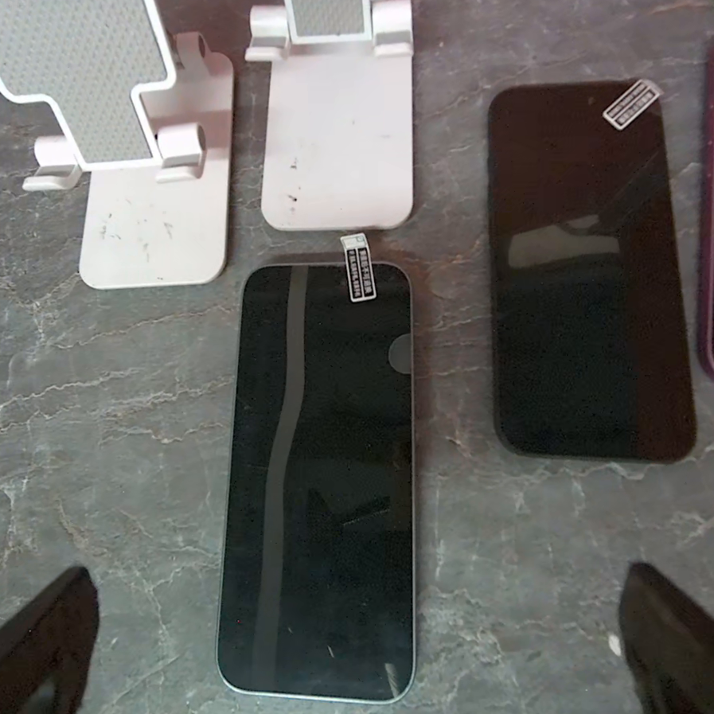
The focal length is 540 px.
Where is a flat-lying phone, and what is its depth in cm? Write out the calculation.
Position in the image: (317, 476)
Endpoints: (229, 475), (413, 484)
Apparent span = sqrt((413 - 229)^2 + (484 - 475)^2) = 184 px
Physical span ≈ 7.0 cm
Depth = focal length * physical span / apparent span = 540 * 7.0 / 184 = 20.5 cm
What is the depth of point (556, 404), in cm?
20.2
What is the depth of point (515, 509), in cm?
20.0
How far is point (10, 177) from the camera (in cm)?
26.2
